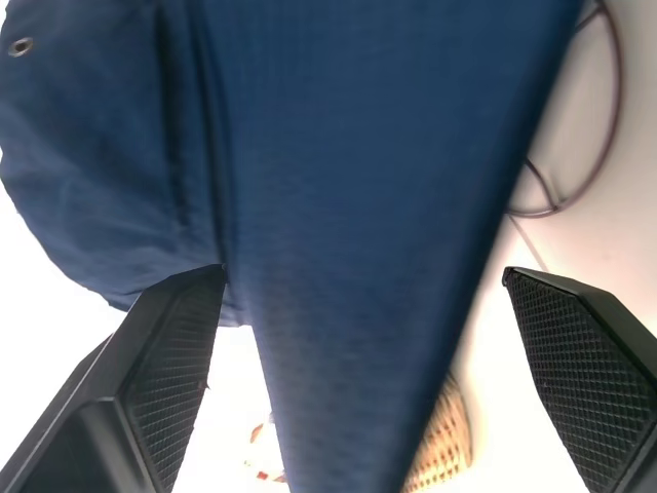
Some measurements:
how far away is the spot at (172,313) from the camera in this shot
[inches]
2.7 in from the camera.
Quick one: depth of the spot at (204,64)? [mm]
The spot at (204,64) sits about 165 mm away.
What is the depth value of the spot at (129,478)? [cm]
That's 6.1 cm.
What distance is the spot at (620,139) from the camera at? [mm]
Somewhere near 189 mm.
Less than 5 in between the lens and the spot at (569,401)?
Yes.
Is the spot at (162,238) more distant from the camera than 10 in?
No.
